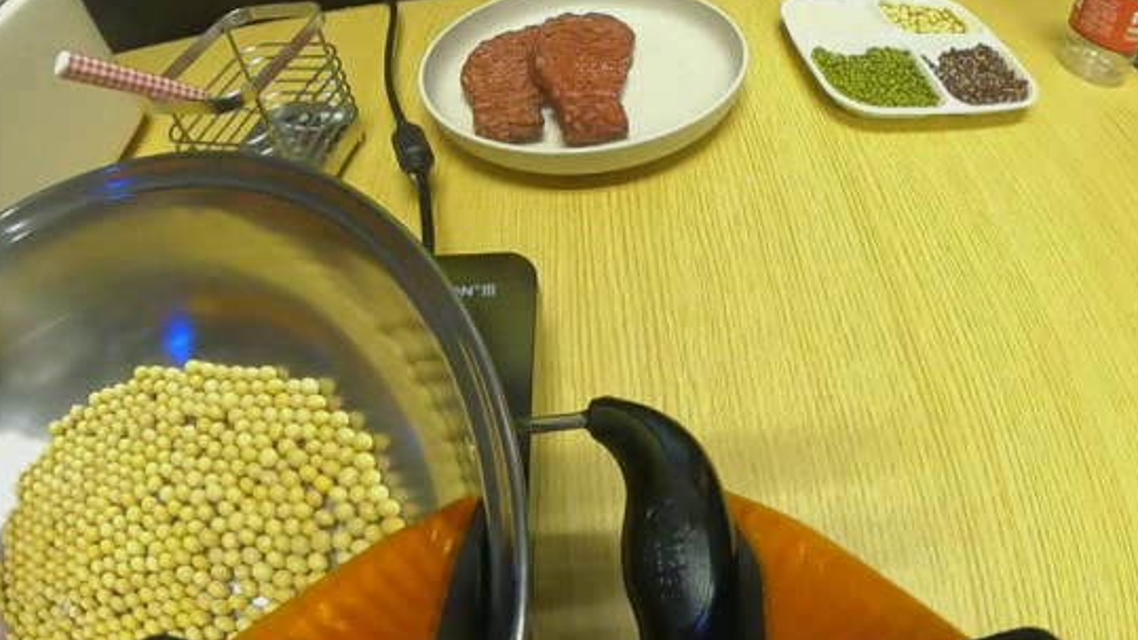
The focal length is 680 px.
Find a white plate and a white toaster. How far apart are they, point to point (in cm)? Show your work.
White plate: pixel (685, 85), depth: about 42.1 cm
White toaster: pixel (9, 148), depth: about 29.4 cm
Offset in the image plane: about 40.5 cm
Depth offset = 42.1 - 29.4 = 12.7 cm
Distance = sqrt(offset in the image plane^2 + depth offset^2) = sqrt(40.5^2 + 12.7^2) = 42.4 cm
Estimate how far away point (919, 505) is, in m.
0.23
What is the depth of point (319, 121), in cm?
38.0
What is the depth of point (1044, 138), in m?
0.37
